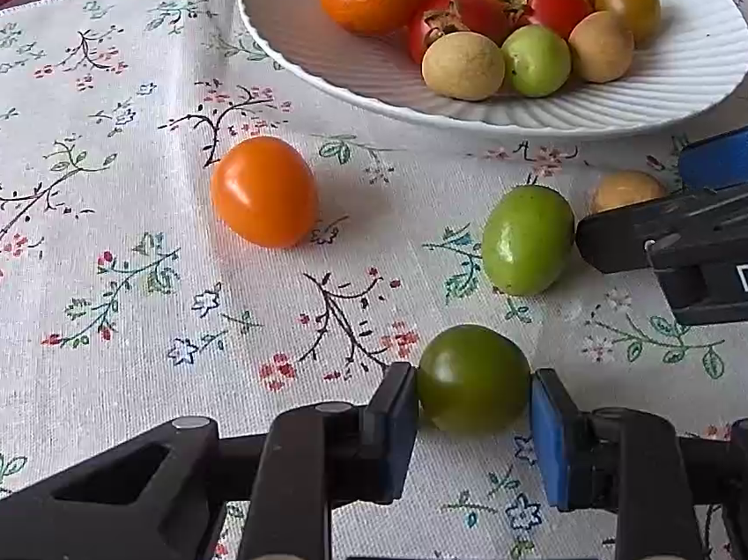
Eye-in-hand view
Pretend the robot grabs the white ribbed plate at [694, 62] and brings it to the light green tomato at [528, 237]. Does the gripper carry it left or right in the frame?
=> Left.
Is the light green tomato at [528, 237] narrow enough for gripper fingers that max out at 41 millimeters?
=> Yes.
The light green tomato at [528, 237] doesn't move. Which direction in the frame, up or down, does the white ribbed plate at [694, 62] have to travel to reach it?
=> Down.
